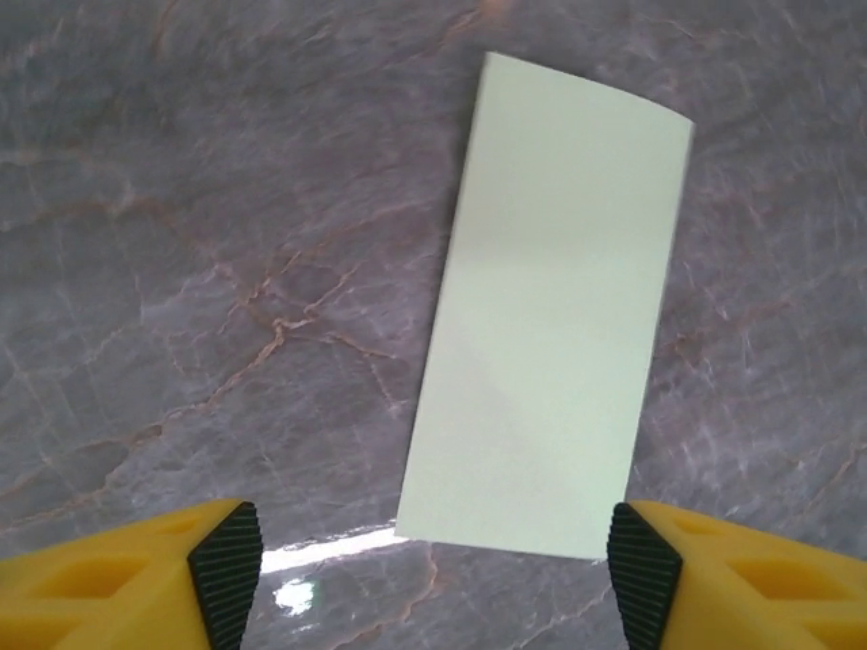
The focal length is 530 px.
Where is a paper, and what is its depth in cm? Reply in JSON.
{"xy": [531, 398], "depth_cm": 22.3}
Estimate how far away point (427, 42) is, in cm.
20.2
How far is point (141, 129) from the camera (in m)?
0.18
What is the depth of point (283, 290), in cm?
19.5
